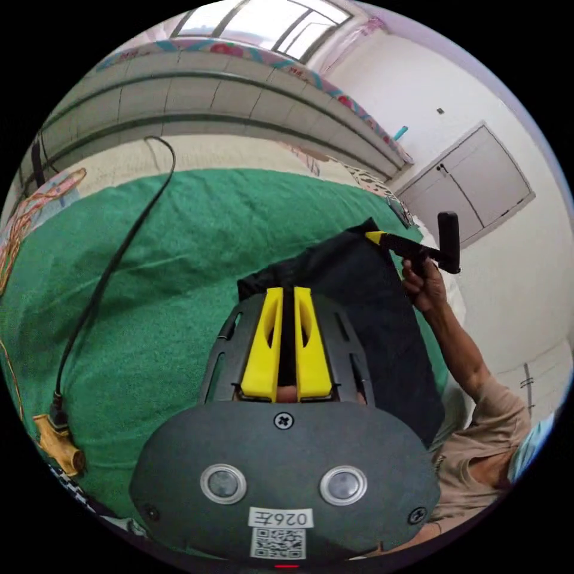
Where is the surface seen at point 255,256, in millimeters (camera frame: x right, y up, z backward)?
(-55, 55, -253)

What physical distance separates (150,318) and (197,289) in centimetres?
7.2

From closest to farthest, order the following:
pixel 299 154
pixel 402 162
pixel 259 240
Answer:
pixel 259 240
pixel 299 154
pixel 402 162

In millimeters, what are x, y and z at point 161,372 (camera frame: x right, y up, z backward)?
(-142, -88, -139)

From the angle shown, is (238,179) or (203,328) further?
(238,179)

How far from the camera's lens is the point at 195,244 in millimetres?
203

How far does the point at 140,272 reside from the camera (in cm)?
15.6

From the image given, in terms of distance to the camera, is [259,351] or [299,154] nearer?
[259,351]

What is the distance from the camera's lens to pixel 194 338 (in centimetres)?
17.4

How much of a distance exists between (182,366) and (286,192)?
355mm

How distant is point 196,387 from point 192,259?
0.517 feet

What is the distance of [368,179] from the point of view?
0.81 metres

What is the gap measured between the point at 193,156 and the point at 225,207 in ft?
0.69

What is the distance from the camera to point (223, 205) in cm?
23.8

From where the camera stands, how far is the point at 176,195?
0.655ft

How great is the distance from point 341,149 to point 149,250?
5.888ft

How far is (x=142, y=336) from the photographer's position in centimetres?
14.4

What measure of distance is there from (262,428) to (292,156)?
659mm

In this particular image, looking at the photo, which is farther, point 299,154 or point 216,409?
point 299,154

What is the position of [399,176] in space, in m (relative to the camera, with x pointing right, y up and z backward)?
(1.695, 1.814, -1.928)

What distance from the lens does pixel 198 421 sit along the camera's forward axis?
4.2 centimetres

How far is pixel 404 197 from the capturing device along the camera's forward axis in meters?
2.02

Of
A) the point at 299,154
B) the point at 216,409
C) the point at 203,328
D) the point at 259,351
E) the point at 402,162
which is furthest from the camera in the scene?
the point at 402,162
